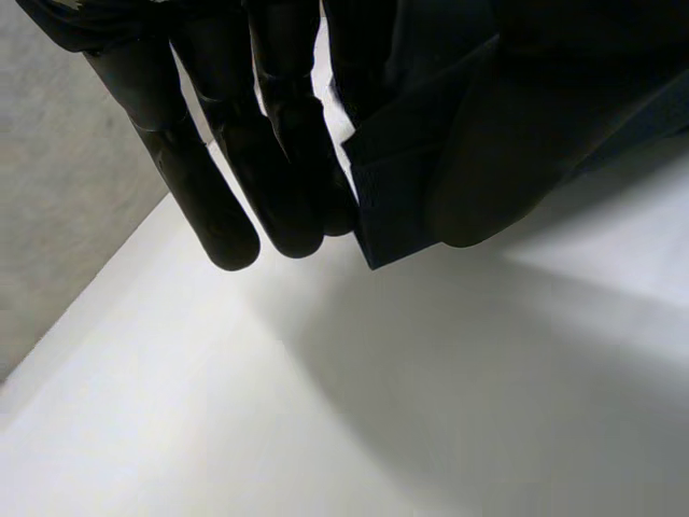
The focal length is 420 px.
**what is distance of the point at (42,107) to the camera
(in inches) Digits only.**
18.2

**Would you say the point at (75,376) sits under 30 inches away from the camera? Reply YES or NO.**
YES

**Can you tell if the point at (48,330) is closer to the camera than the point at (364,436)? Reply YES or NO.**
NO

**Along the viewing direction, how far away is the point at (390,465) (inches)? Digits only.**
7.3

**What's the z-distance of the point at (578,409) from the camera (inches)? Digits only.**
6.5

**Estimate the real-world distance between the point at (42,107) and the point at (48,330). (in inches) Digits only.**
10.2

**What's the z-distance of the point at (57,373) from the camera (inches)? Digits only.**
15.8

